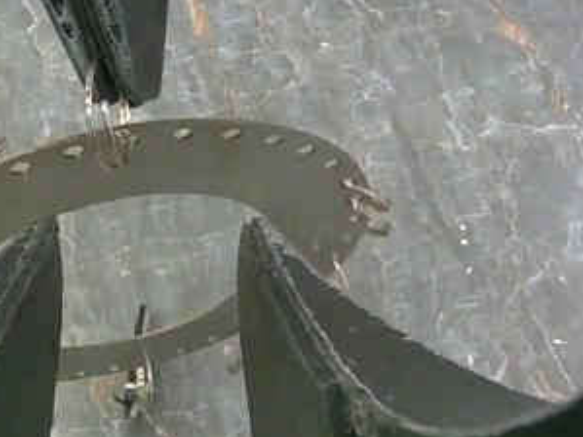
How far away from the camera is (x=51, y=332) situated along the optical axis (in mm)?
125

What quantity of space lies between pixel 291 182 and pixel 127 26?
0.156 feet

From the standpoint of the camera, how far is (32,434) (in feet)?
0.353

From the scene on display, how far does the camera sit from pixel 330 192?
0.176 meters

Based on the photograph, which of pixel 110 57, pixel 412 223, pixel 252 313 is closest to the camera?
pixel 252 313

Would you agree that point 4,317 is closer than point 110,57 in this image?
Yes

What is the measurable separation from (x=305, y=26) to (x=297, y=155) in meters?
0.283

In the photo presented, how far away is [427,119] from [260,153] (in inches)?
10.65

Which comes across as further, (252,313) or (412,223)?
(412,223)

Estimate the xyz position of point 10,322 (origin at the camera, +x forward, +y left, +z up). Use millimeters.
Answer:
(94, 32, -12)

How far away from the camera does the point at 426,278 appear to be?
386 mm

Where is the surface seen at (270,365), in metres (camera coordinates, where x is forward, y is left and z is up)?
(0.107, 0.003, -0.018)

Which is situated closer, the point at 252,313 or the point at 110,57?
the point at 252,313

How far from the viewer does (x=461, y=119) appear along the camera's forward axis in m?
0.431

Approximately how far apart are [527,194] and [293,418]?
34.6cm

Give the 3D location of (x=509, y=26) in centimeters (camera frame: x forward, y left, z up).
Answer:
(46.6, -11.5, 10.4)

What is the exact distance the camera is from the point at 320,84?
424 millimetres

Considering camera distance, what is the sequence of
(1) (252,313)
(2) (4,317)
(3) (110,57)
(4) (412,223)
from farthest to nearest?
(4) (412,223) → (3) (110,57) → (1) (252,313) → (2) (4,317)

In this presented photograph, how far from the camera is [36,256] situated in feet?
0.392

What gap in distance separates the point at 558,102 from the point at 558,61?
2.7 centimetres

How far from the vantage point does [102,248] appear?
360 millimetres

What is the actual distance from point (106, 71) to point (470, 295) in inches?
10.32

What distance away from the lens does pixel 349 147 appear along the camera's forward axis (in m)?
0.410
